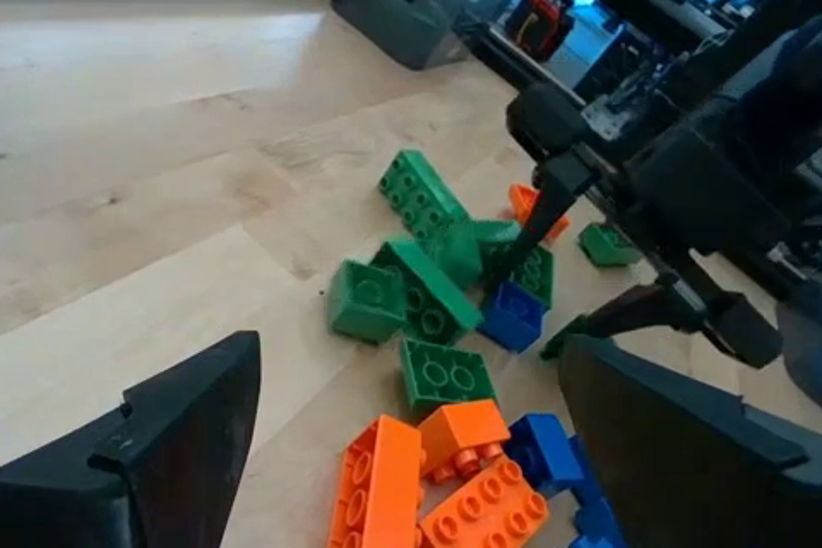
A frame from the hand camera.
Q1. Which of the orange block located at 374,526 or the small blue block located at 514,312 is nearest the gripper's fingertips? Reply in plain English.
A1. It would be the orange block.

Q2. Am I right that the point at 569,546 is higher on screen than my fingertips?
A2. No.

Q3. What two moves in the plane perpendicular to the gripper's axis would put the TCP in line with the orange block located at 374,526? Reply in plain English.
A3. Aligning the claw with the orange block located at 374,526 in the gripper's own frame takes 0.005 m left and 0.089 m down.

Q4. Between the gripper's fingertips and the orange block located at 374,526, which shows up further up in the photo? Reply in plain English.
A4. The gripper's fingertips are further up in the photo.

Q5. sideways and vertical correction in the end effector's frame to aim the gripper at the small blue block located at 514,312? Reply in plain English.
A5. Move the gripper 0.084 m right and 0.084 m down.

